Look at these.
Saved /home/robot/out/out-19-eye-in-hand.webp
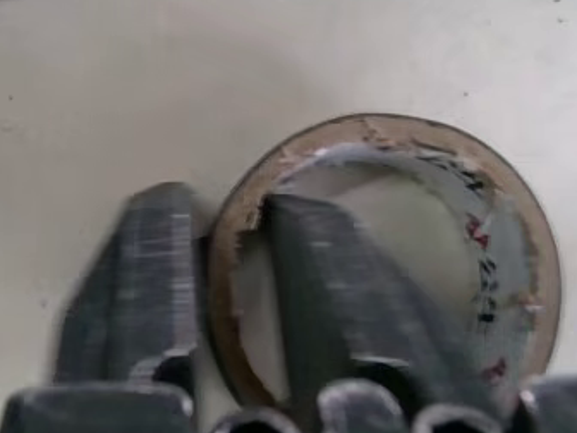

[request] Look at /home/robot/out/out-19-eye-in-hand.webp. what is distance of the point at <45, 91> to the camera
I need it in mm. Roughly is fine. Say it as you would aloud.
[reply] One hundred six millimetres
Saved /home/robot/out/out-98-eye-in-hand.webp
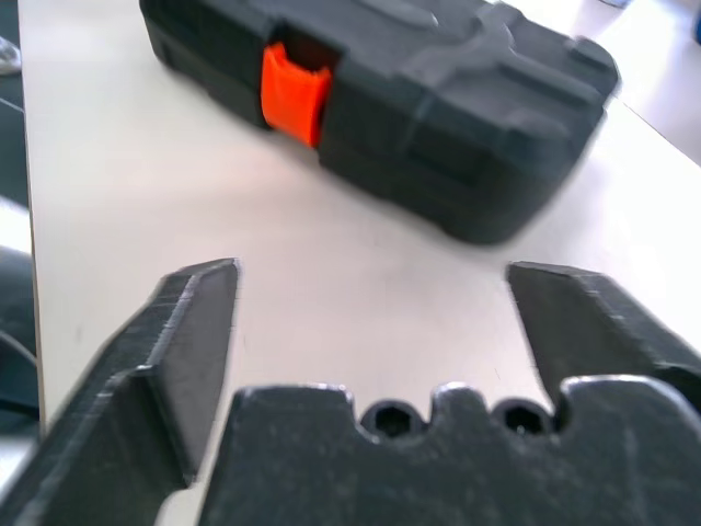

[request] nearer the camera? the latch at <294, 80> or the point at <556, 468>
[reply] The point at <556, 468>
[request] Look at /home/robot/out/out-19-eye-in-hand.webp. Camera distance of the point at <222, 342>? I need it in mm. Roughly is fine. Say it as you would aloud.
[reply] One hundred millimetres
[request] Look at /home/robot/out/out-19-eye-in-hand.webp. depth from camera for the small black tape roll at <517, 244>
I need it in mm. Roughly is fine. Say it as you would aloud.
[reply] One hundred ten millimetres
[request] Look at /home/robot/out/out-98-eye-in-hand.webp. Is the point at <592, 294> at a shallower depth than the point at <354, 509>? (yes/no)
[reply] No
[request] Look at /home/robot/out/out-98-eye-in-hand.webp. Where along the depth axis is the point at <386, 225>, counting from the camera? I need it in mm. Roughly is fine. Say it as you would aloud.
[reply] One hundred ninety-eight millimetres
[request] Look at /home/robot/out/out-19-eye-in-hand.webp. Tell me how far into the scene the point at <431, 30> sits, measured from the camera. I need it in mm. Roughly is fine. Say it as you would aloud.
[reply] One hundred nineteen millimetres
